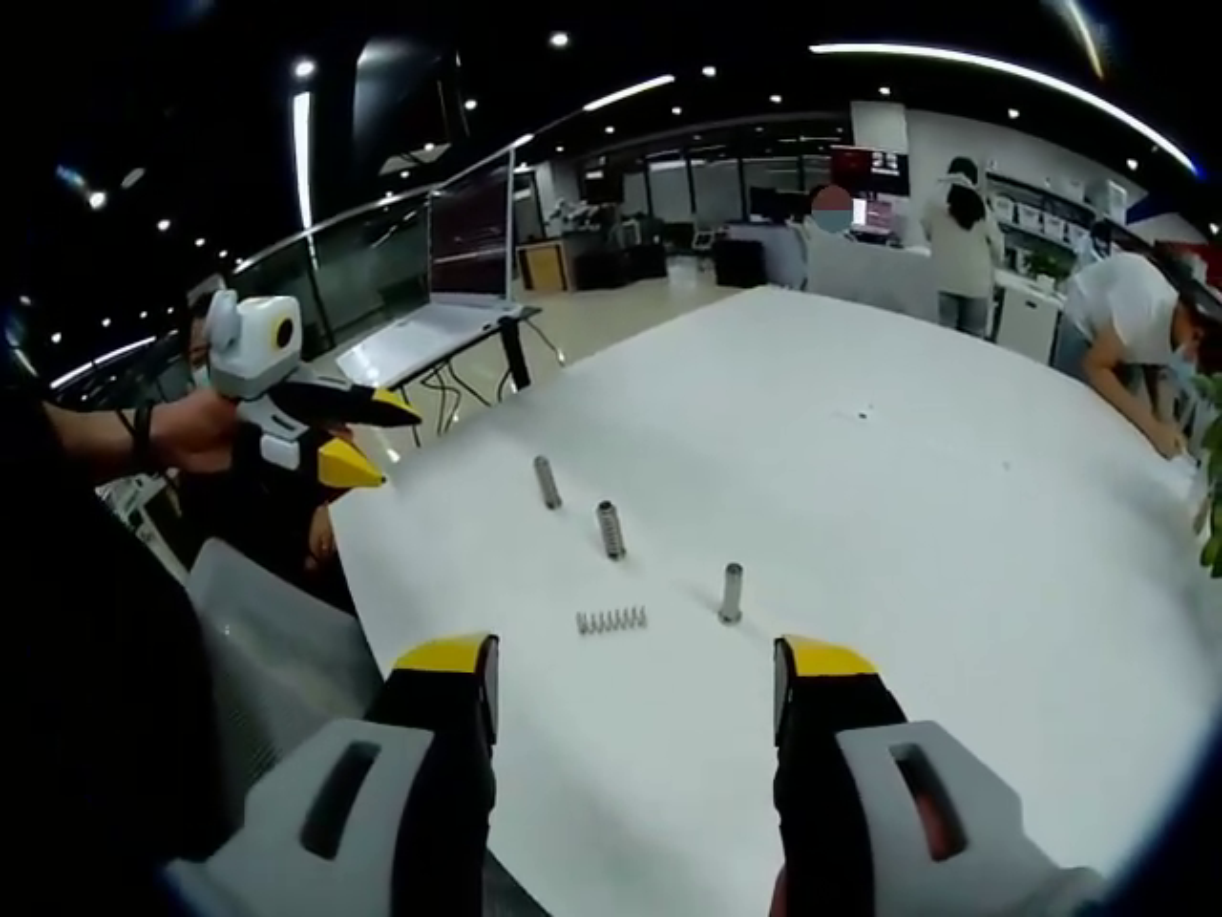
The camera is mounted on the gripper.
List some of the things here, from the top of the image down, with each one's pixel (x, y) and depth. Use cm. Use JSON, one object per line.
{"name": "computer monitor", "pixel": [862, 170], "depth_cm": 208.1}
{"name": "computer monitor", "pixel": [606, 186], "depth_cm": 457.7}
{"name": "computer monitor", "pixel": [762, 201], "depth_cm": 422.9}
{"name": "computer monitor", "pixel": [468, 216], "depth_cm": 52.0}
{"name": "computer monitor", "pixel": [875, 216], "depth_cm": 224.9}
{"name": "gray chair", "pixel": [703, 239], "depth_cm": 480.4}
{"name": "metal spring", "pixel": [548, 490], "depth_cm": 39.1}
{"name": "metal spring", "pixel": [608, 518], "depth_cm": 31.1}
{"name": "metal bolt", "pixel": [730, 610], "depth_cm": 26.6}
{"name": "metal spring", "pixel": [632, 616], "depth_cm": 29.2}

